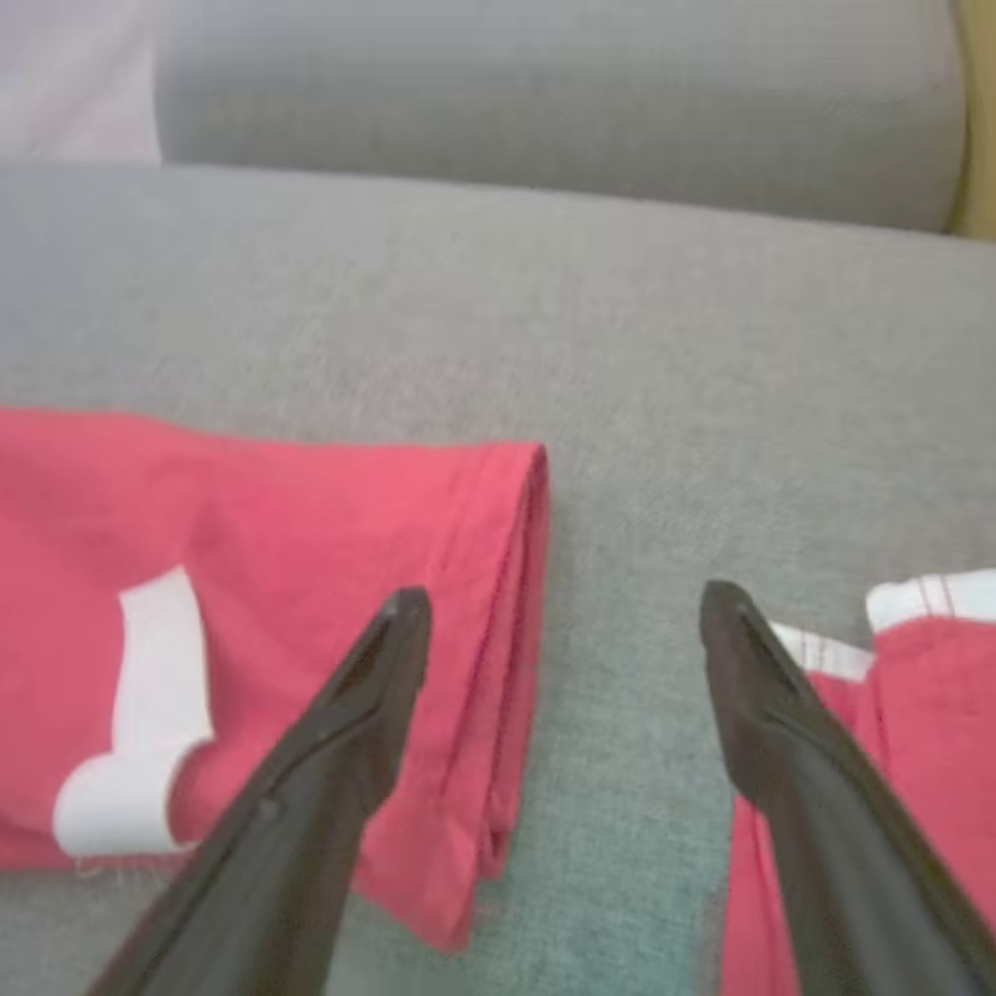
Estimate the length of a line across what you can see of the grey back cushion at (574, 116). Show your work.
Real size ~ 53.4 cm
Edges: (158, 116), (963, 116)
Size in the image = 963 - 158 = 805 px
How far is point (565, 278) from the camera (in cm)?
25.0
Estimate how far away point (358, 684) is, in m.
0.087
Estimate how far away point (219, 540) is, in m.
0.155
